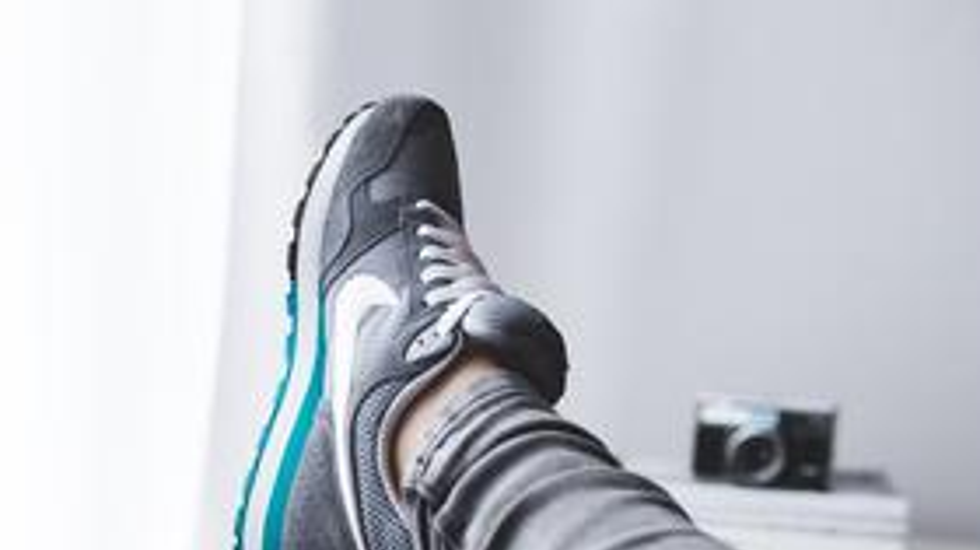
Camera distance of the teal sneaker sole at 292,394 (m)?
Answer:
around 1.34 m
